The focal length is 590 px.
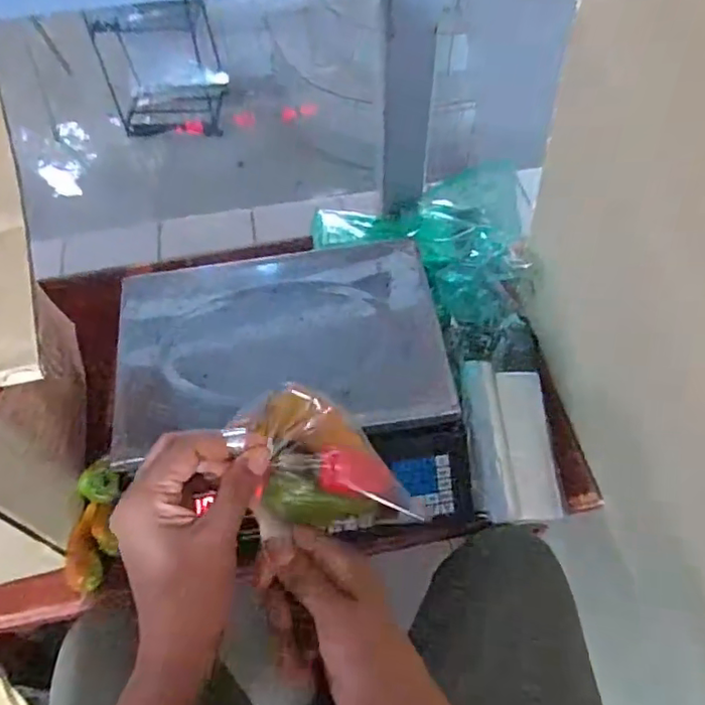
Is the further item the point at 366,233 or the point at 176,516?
the point at 366,233

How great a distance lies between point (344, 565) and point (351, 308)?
0.35 metres

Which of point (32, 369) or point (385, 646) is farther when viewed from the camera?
point (32, 369)

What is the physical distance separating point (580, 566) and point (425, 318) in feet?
1.05

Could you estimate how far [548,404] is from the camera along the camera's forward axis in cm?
69.8

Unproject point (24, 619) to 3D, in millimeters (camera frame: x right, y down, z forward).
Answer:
(-345, 282, 623)

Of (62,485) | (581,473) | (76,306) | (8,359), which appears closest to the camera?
(8,359)

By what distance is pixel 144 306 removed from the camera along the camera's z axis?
0.62 metres

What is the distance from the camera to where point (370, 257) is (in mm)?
670

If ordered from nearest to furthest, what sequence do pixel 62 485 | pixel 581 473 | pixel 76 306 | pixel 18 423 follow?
pixel 18 423, pixel 62 485, pixel 581 473, pixel 76 306

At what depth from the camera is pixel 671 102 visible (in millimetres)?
412

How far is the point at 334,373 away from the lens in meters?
0.62

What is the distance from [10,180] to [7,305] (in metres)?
0.12

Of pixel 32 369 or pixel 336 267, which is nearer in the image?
pixel 32 369

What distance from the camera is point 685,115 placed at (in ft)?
1.32

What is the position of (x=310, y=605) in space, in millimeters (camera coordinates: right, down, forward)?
(-24, 148, 345)

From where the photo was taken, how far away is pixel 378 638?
1.118ft

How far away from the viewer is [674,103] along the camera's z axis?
410 mm

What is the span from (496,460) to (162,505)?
0.43 m

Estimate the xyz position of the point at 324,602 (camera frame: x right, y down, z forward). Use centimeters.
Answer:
(-1.6, 14.6, 34.6)

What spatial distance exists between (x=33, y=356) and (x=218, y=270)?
29.4cm

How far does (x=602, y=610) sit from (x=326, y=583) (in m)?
0.40

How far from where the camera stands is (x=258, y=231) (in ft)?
4.27
